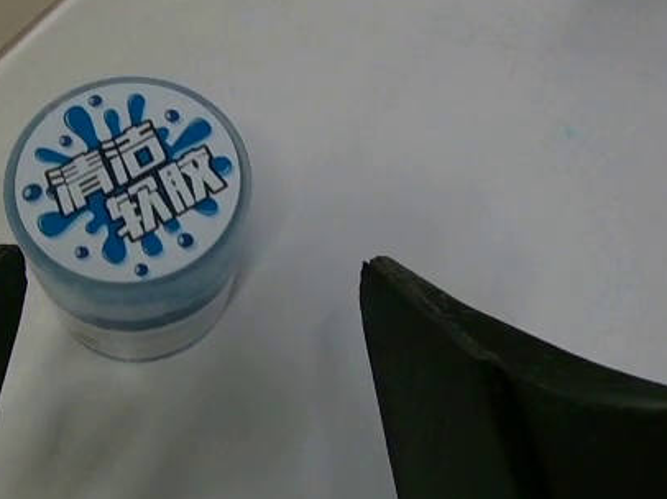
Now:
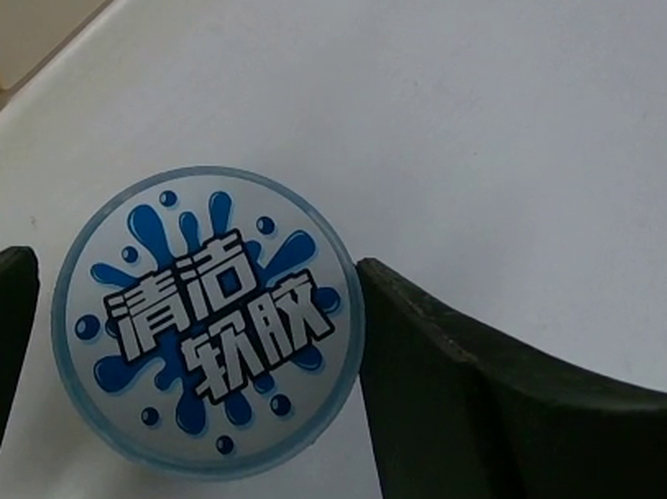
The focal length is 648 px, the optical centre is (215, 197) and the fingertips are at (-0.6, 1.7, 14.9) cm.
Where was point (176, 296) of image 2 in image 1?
[102, 168]
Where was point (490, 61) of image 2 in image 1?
[383, 30]
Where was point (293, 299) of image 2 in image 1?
[194, 166]
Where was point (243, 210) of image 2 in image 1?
[155, 106]
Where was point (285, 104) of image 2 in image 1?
[213, 73]
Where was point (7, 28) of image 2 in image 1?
out of view
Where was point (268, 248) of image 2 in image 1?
[174, 131]
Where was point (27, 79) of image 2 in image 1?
out of view
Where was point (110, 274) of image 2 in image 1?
[50, 155]
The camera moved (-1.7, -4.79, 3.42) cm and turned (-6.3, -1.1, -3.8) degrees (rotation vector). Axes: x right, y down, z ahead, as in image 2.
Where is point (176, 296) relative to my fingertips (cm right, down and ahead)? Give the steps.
In image 1: (102, 168)
Lens distortion: small
Corrected for the turn = (102, 168) rotated by (6.3, 1.1, 3.8) degrees = (118, 89)
Parallax in y = 89 - 296 = -207 px
Pixels from centre = 89 - 197 = -108 px
Depth = (focal length * move down - pixels from centre * move ahead) / parallax = (648 * (-4.79) - (-108) * 3.42) / (-207) = (-3103.92 - (-369.36)) / (-207) = -2734.56 / (-207) = 13.2 cm
Right of the camera = (x - centre x) * depth / focal length = (176 - 215) * 13.2 / 648 = -0.8 cm
Down from the camera = (y - centre y) * depth / focal length = (296 - 197) * 13.2 / 648 = 2.0 cm
From the fingertips = (right, down, depth) - fingertips = (-0.8, 2.0, 13.2) - (-0.6, 1.7, 14.9) = (-0.2, 0.3, -1.7) cm
Would the fingertips close on that exact spot? maybe
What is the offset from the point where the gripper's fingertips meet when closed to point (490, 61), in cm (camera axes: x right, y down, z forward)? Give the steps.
In image 1: (383, 30)
Lens distortion: small
Corrected for the turn = (383, 30) rotated by (6.3, 1.1, 3.8) degrees = (416, -37)
Parallax in y = -37 - 61 = -98 px
Pixels from centre = -37 - 197 = -234 px
Depth = (focal length * move down - pixels from centre * move ahead) / parallax = (648 * (-4.79) - (-234) * 3.42) / (-98) = (-3103.92 - (-800.28)) / (-98) = -2303.64 / (-98) = 23.5 cm
Right of the camera = (x - centre x) * depth / focal length = (490 - 215) * 23.5 / 648 = 10.0 cm
Down from the camera = (y - centre y) * depth / focal length = (61 - 197) * 23.5 / 648 = -4.9 cm
From the fingertips = (right, down, depth) - fingertips = (10.0, -4.9, 23.5) - (-0.6, 1.7, 14.9) = (10.6, -6.6, 8.6) cm
Would the fingertips close on that exact spot? no
